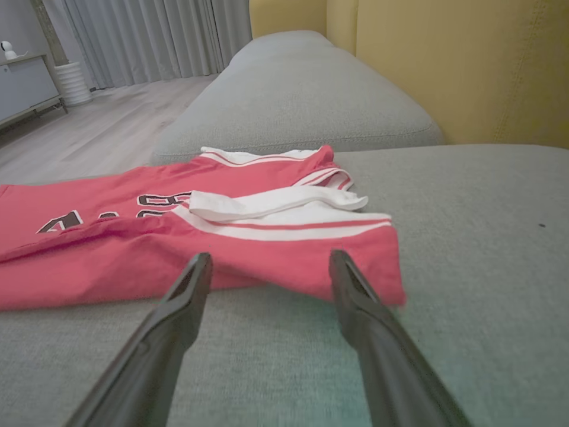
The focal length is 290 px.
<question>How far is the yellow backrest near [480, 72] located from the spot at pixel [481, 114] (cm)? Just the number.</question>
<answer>6.4</answer>
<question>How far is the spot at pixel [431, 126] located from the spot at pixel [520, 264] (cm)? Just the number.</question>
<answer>41.6</answer>
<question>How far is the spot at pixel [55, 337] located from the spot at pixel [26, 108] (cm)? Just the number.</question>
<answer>285.2</answer>
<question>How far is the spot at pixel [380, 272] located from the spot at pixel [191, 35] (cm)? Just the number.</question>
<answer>378.2</answer>
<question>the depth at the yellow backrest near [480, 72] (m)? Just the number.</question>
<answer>0.489</answer>
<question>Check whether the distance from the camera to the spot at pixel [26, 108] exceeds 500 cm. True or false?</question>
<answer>False.</answer>
